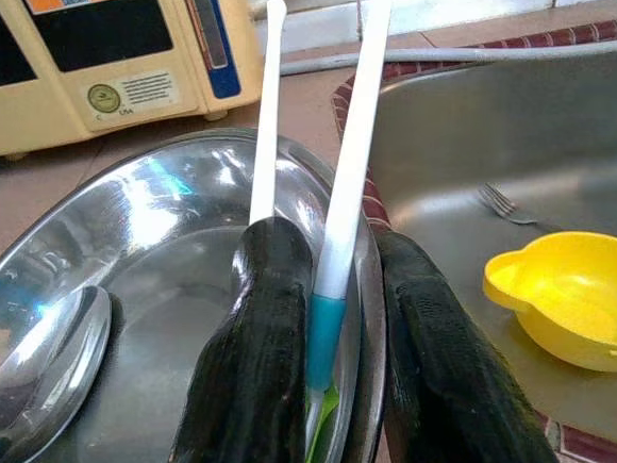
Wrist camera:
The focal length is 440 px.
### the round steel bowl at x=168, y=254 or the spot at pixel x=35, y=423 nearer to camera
spot at pixel x=35, y=423

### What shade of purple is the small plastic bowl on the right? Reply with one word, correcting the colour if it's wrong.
Yellow

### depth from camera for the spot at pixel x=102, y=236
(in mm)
180

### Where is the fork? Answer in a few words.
In the metal sink

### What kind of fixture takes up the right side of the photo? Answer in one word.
Sink

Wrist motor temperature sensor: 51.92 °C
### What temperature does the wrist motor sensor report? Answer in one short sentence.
The wrist motor sensor reports 51.92 °C.

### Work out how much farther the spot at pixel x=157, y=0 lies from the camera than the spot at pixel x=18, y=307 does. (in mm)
61

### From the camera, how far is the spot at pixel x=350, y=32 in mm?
407

